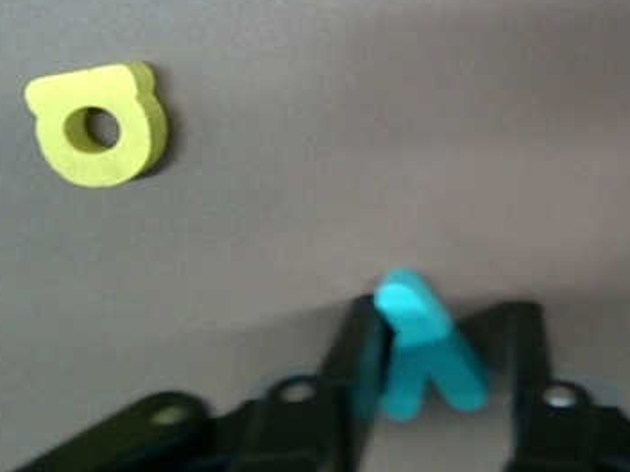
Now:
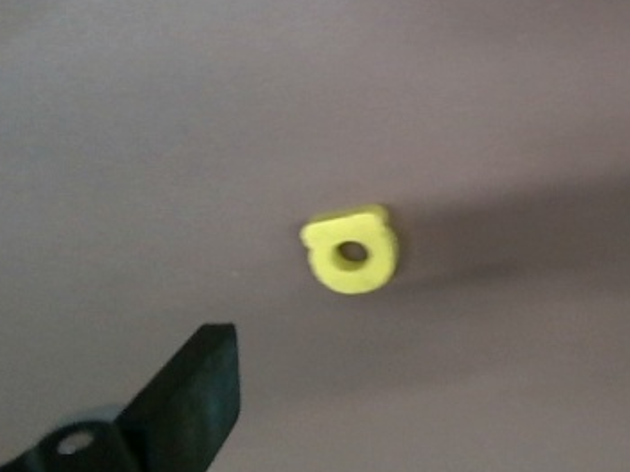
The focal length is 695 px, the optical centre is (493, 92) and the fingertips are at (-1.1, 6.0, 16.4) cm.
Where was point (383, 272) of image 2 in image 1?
[137, 159]
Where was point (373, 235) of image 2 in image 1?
[125, 99]
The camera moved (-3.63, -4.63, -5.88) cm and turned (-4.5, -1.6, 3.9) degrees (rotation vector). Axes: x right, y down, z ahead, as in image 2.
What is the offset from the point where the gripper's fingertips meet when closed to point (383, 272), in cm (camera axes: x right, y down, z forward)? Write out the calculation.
Match in image 1: (137, 159)
Lens distortion: small
Without the rotation = (137, 159) rotated by (4.5, 1.6, -3.9) degrees = (167, 127)
Disparity in x = 167 − 383 = -216 px
Pixels from centre = 167 − 493 = -326 px
Depth = (focal length × move right − pixels from centre × move ahead) / disparity = (695 × (-3.63) − (-326) × (-5.88)) / (-216) = (-2522.85 − 1916.88) / (-216) = -4439.73 / (-216) = 20.6 cm
Right of the camera = (x − centre x) × depth / focal length = (383 − 493) × 20.6 / 695 = -3.3 cm
Down from the camera = (y − centre y) × depth / focal length = (272 − 92) × 20.6 / 695 = 5.3 cm
From the fingertips = (right, down, depth) − fingertips = (-3.3, 5.3, 20.6) − (-1.1, 6.0, 16.4) = (-2.2, -0.7, 4.2) cm
Between the fingers? no
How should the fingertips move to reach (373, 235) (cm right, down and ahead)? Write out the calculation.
Match in image 1: (125, 99)
Lens distortion: small
Without the rotation = (125, 99) rotated by (4.5, 1.6, -3.9) degrees = (149, 69)
Disparity in x = 149 − 373 = -224 px
Pixels from centre = 149 − 493 = -344 px
Depth = (focal length × move right − pixels from centre × move ahead) / disparity = (695 × (-3.63) − (-344) × (-5.88)) / (-224) = (-2522.85 − 2022.72) / (-224) = -4545.57 / (-224) = 20.3 cm
Right of the camera = (x − centre x) × depth / focal length = (373 − 493) × 20.3 / 695 = -3.5 cm
Down from the camera = (y − centre y) × depth / focal length = (235 − 92) × 20.3 / 695 = 4.2 cm
From the fingertips = (right, down, depth) − fingertips = (-3.5, 4.2, 20.3) − (-1.1, 6.0, 16.4) = (-2.4, -1.8, 3.9) cm
Between the fingers? no
